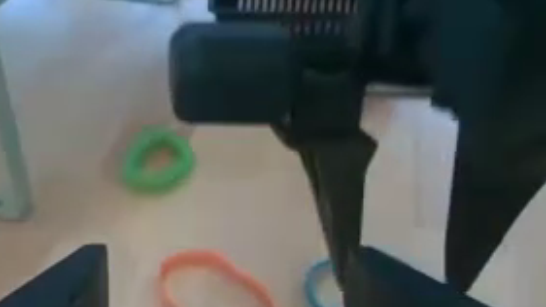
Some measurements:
Prompt: What's the straight distance from pixel x=204, y=88 over to pixel x=131, y=78 (meters)? Number only.
Response: 0.278

Prompt: Which object, pixel x=265, y=284 or pixel x=204, y=88, has more distance to the camera?
Response: pixel x=265, y=284

Prompt: whats closer to the camera pixel x=72, y=37 or pixel x=306, y=138
Response: pixel x=306, y=138

